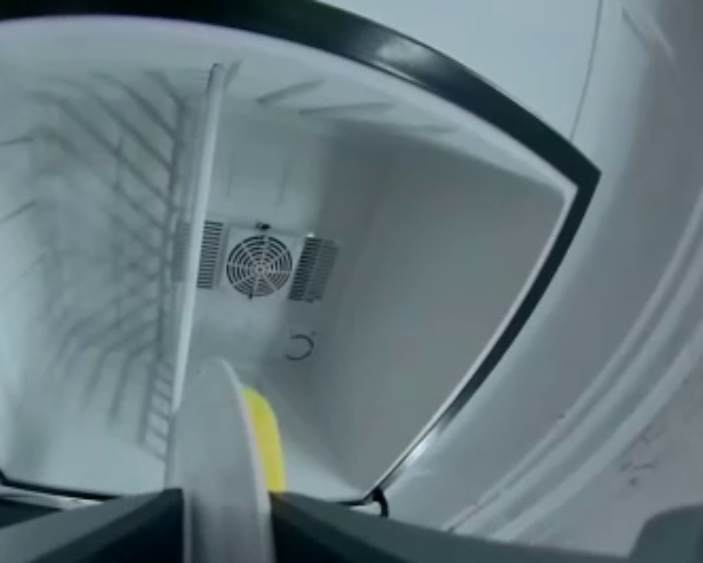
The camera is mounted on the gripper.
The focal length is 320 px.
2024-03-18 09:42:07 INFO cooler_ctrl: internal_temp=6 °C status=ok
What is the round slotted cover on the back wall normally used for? Letting air through while guarding the fan
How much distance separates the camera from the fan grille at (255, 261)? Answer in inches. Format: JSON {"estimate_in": 13.8}
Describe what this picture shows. A gripper holds a pale, flat object with something yellow beside it in front of an open white compartment that looks like a small fridge, with a wire rack and a vent inside.
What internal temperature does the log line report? 6 °C
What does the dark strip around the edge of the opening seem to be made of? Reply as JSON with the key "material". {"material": "rubber or plastic"}
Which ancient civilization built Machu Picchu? The Inca
